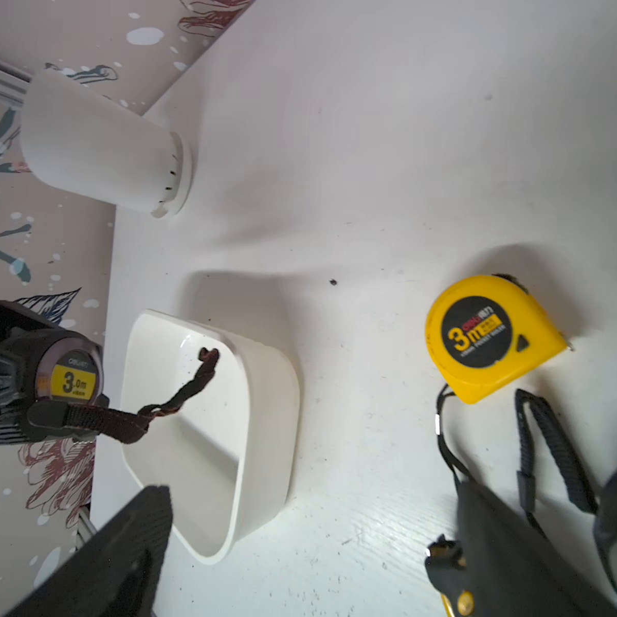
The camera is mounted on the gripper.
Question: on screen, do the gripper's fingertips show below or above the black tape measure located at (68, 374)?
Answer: Below

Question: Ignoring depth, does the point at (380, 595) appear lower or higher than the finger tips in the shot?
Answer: Lower

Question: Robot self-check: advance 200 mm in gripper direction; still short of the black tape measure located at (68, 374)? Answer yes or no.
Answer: No

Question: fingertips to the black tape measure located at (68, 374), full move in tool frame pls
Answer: 0.133 m left, 0.028 m down, 0.089 m forward

